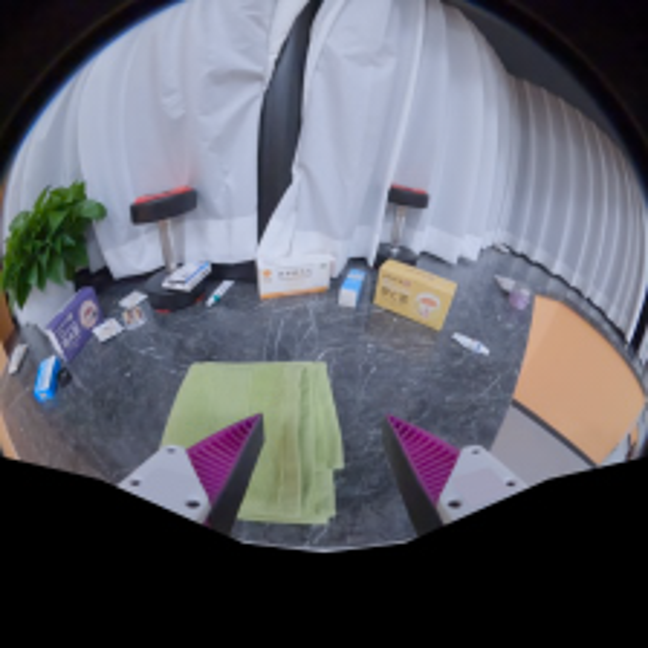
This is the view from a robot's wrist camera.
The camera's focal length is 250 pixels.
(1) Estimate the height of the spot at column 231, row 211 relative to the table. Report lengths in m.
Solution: 0.193
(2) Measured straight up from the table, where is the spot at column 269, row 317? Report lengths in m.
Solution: 0.000
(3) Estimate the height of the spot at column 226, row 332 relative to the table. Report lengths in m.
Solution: 0.000
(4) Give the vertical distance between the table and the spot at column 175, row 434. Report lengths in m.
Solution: 0.030
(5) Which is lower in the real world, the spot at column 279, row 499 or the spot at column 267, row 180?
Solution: spot at column 279, row 499
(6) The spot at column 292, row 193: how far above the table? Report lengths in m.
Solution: 0.228
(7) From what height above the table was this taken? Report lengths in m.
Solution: 0.308
